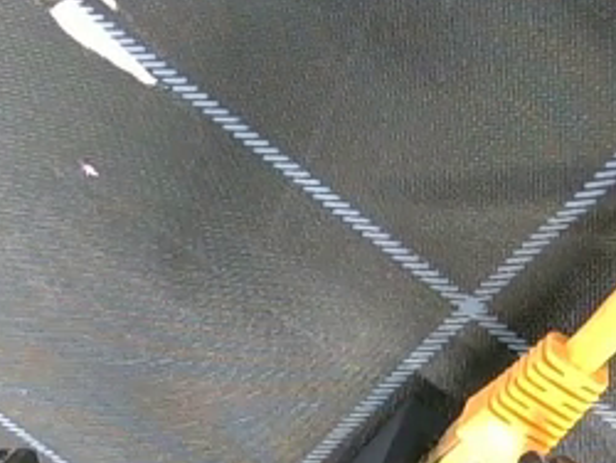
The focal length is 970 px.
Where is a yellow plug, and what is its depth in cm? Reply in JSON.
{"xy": [528, 407], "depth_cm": 14.6}
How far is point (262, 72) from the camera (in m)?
0.149
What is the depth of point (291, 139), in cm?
15.4
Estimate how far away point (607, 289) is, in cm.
14.9
